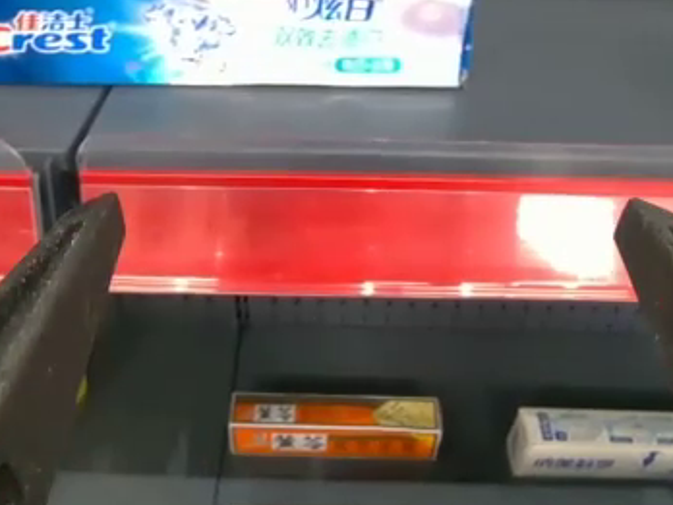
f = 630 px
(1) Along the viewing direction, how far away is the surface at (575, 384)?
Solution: about 59.1 cm
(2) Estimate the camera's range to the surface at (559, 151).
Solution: about 20.3 cm
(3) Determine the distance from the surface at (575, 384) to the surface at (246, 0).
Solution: about 50.5 cm
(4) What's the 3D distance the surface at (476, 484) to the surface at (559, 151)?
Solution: about 39.5 cm
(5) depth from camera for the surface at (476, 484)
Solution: about 52.5 cm
